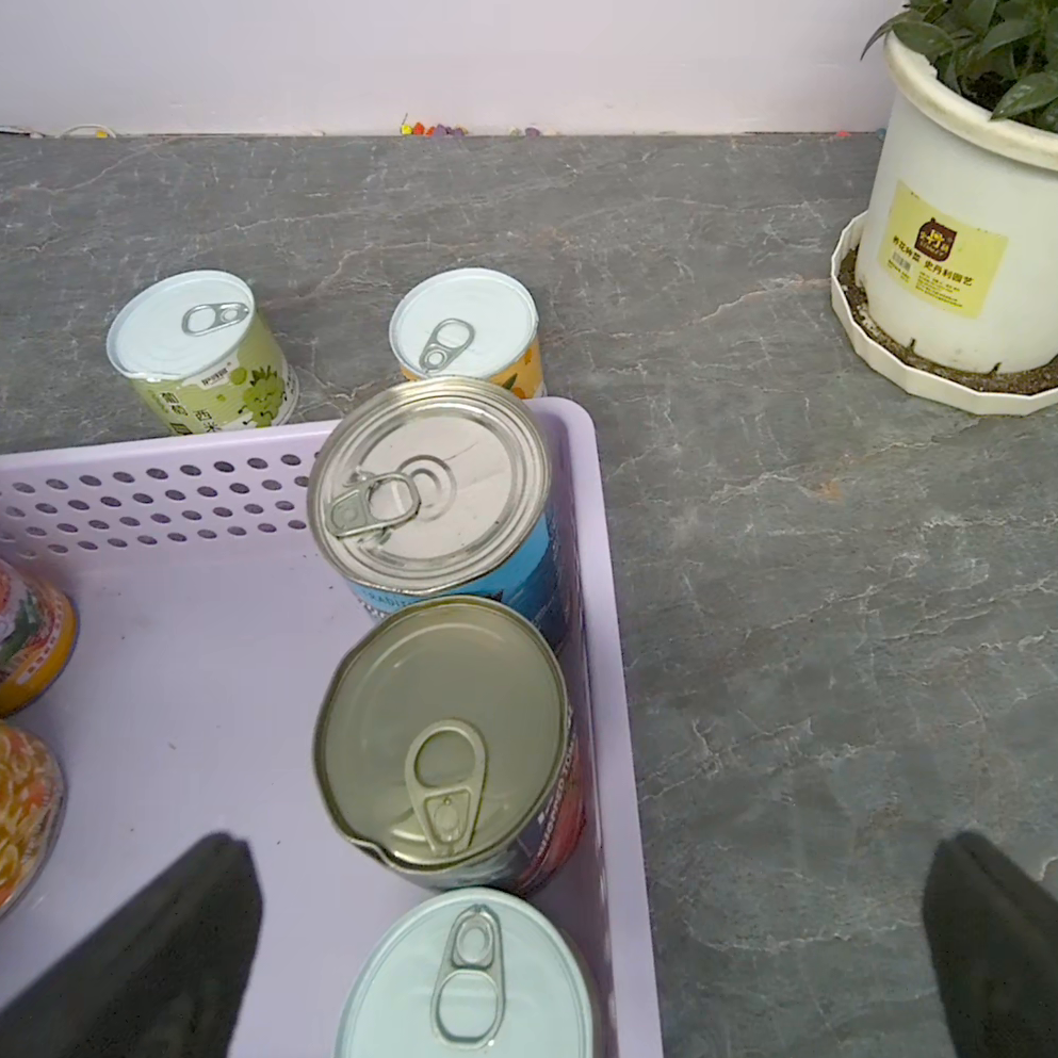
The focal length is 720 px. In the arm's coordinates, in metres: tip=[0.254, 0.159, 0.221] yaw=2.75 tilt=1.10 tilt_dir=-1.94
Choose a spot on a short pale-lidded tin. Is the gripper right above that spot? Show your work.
Short pale-lidded tin: at (446, 741)
Where the gripper would land: (610, 963)
Offset right in the image ≈ -0.046 m
Offset up in the image ≈ 0.049 m
Image right, in the arm's axes = (cos(yaw), sin(yaw)) = (cos(2.75), sin(2.75)) = (-0.924, 0.382)
Image up, in the arm's axes = (-sin(yaw), cos(yaw)) = (-0.382, -0.924)
Move = offset right × image right + offset up × image up = -0.046 × (-0.924, 0.382) + 0.049 × (-0.382, -0.924) = (0.024, -0.063) m
Target = tip + move = (0.254, 0.159) + (0.024, -0.063) = (0.278, 0.096) m
Distance to move = √(0.024² + (-0.063)²) = 0.067 m
Lined up (within 0.02 m)? 0.067 ≥ 0.02, so no
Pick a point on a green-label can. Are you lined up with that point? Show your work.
Green-label can: at (198, 354)
Where the gripper would land: (610, 963)
Offset right in the image ≈ -0.206 m
Offset up in the image ≈ 0.246 m
Image right, in the arm's axes = (cos(yaw), sin(yaw)) = (cos(2.75), sin(2.75)) = (-0.924, 0.382)
Image up, in the arm's axes = (-sin(yaw), cos(yaw)) = (-0.382, -0.924)
Move = offset right × image right + offset up × image up = -0.206 × (-0.924, 0.382) + 0.246 × (-0.382, -0.924) = (0.096, -0.306) m
Target = tip + move = (0.254, 0.159) + (0.096, -0.306) = (0.350, -0.147) m
Distance to move = √(0.096² + (-0.306)²) = 0.321 m
Lined up (within 0.02 m)? 0.321 ≥ 0.02, so no
